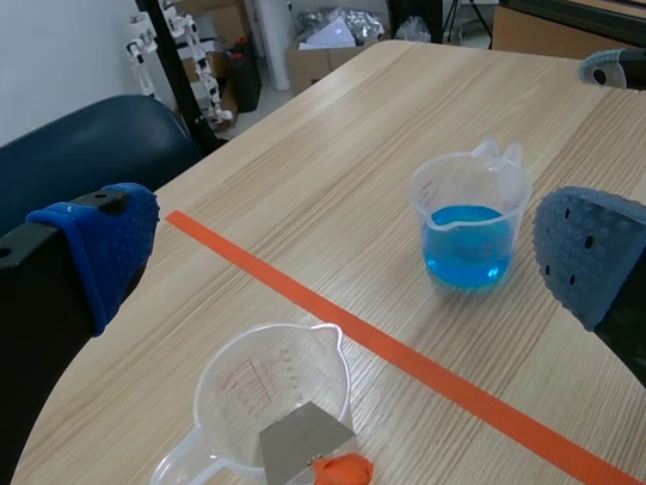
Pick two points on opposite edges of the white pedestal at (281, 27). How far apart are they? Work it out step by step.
Real size ≈ 17.0 cm
Edges: (262, 32), (294, 25)
Size in the image = √((294 − 262)² + (32 − 25)²) = 33 px
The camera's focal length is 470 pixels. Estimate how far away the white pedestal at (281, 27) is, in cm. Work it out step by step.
Depth = focal length × real size / size in the image = 470 × 17.0 / 33 = 242.1 cm
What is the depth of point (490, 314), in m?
0.375
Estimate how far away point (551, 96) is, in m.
0.603
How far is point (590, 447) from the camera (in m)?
0.288
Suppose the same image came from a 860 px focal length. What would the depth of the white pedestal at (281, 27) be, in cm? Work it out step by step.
Depth = focal length × real size / size in the image = 860 × 17.0 / 33 = 443.0 cm
